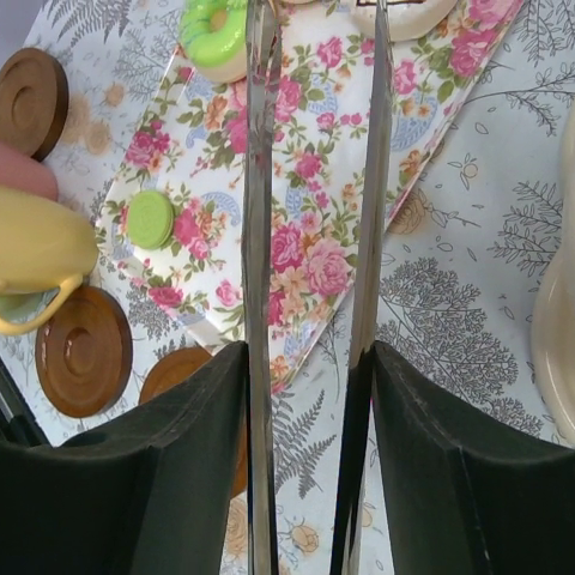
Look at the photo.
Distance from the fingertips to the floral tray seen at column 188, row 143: 26 centimeters.
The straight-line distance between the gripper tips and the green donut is 24 centimeters.
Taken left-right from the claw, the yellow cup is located 21 centimeters left.
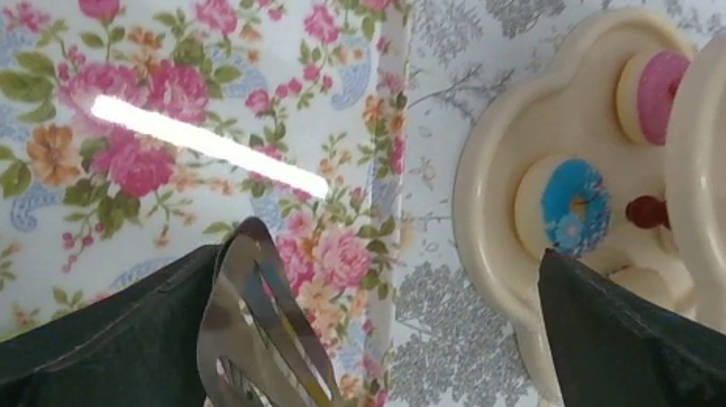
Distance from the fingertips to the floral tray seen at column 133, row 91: 17 centimeters.
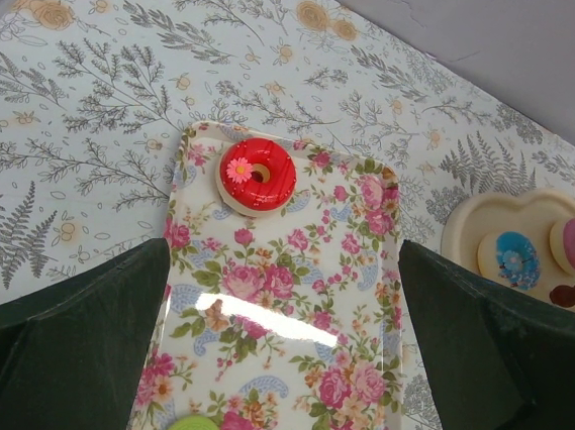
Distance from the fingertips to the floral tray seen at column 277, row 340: 20 centimeters.
